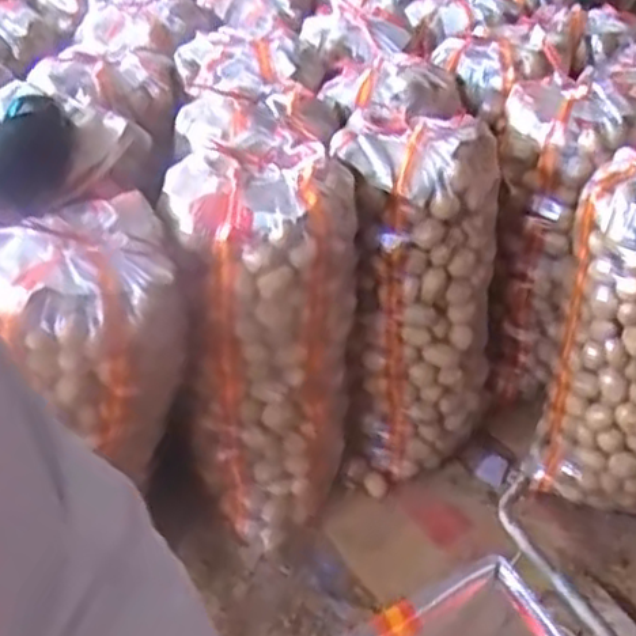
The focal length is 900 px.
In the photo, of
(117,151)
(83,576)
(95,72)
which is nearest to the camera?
(83,576)

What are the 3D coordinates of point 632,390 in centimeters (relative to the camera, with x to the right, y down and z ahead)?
(51.3, 11.9, 143.0)

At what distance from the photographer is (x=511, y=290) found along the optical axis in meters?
1.67

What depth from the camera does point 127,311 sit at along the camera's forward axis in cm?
119.1

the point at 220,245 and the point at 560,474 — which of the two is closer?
the point at 220,245

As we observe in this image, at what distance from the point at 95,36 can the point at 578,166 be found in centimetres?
89.2

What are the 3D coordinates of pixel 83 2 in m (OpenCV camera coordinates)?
(-0.468, -0.637, 1.854)

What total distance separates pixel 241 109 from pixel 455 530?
0.81m

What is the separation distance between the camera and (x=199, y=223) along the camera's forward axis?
4.084ft

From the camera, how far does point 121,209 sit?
1240 mm

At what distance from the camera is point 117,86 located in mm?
1570

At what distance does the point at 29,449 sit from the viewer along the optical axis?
0.30m

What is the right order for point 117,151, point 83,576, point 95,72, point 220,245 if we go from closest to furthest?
point 83,576
point 220,245
point 117,151
point 95,72

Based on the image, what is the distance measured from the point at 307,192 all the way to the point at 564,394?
0.58m

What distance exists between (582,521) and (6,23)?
1381mm

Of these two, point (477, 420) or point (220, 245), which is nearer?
point (220, 245)

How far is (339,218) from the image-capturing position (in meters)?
1.27

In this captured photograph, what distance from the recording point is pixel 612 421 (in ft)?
4.71

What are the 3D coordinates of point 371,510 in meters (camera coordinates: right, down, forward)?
(0.091, 0.320, 1.515)

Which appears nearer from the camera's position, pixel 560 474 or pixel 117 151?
pixel 117 151

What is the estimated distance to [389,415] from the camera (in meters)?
1.59

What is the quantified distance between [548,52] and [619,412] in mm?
631

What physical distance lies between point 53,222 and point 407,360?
615 millimetres
